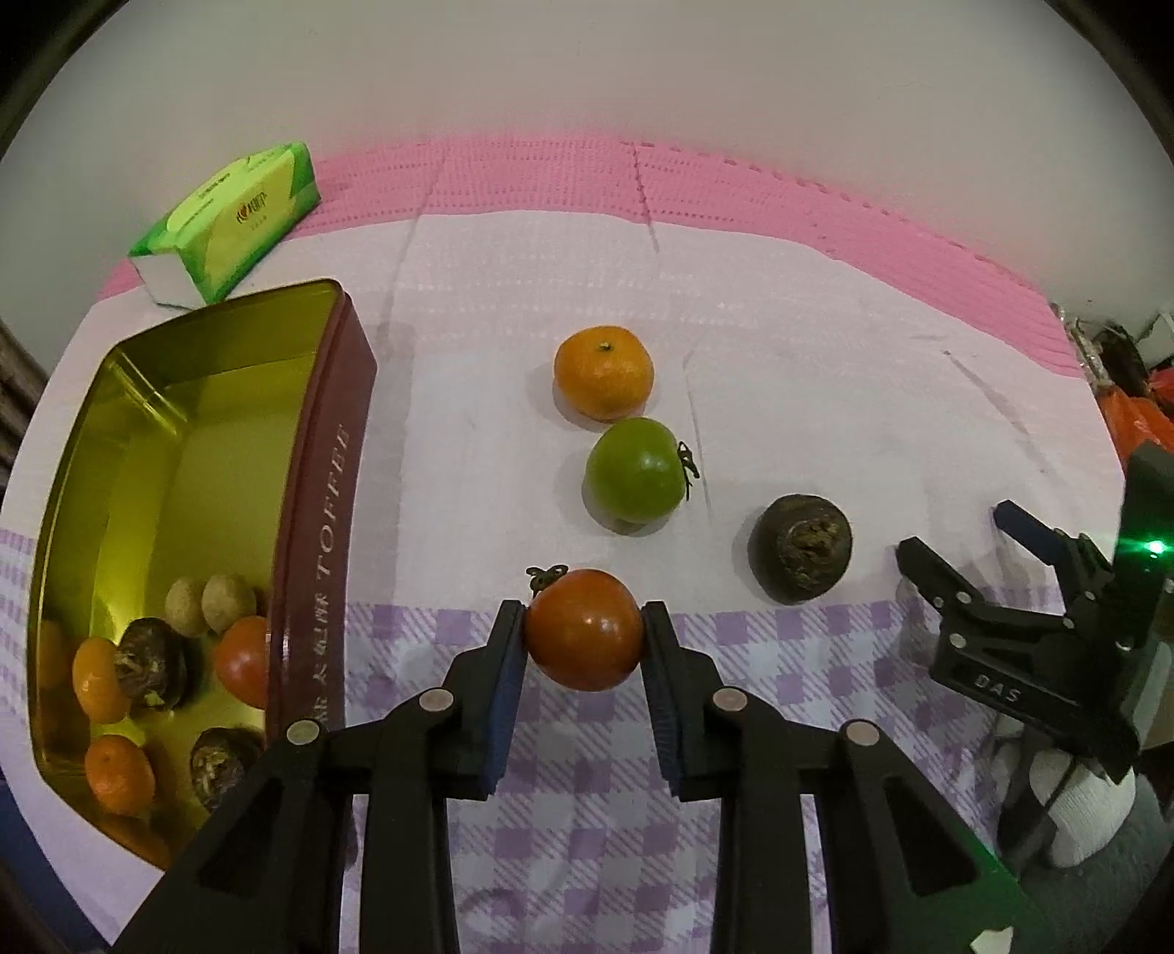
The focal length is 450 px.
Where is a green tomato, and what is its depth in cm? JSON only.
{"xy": [635, 470], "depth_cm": 15.2}
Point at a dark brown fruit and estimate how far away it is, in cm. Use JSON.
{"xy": [802, 547], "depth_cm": 15.3}
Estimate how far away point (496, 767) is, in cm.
6.9
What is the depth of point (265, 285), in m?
0.223
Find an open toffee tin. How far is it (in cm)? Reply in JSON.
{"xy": [323, 470], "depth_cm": 14.0}
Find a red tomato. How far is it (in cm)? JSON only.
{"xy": [585, 630], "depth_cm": 10.2}
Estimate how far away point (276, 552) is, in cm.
10.8
